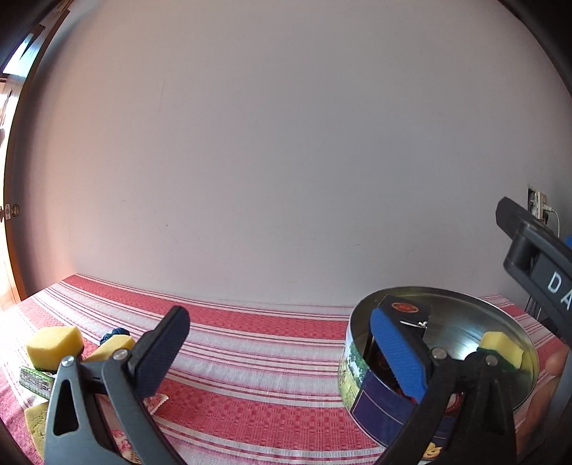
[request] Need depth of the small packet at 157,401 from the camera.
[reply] 15.1 cm
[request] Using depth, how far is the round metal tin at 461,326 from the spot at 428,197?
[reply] 23.1 cm
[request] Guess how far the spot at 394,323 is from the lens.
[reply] 8.8 cm
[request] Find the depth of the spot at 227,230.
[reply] 35.8 cm
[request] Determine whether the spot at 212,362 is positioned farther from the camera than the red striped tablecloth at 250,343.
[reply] No
